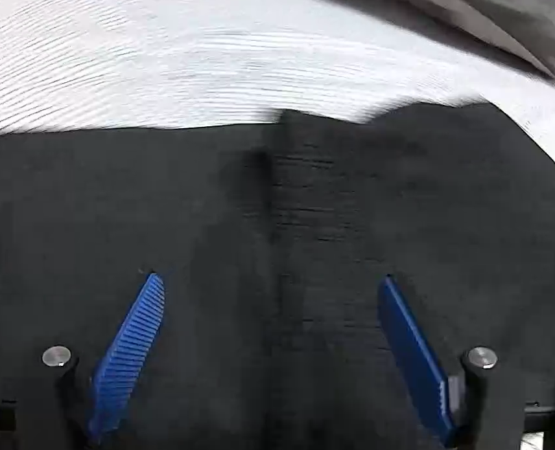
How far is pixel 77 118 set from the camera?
267 millimetres

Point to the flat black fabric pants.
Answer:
[218, 259]

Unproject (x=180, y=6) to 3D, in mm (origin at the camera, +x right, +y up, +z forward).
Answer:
(-120, 267, 425)

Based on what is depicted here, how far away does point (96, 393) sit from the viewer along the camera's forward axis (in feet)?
0.216

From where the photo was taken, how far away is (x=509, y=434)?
52 millimetres

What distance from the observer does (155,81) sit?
1.036 ft

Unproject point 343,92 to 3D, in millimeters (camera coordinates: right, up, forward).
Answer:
(63, 124, 357)

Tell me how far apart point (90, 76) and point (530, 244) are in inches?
14.28

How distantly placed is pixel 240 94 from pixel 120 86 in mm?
105

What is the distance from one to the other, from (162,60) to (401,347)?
13.37 inches

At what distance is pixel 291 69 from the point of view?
0.369m

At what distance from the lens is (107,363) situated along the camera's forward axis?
7.4 cm

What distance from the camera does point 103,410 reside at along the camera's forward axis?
66mm

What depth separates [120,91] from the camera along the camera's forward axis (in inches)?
11.74
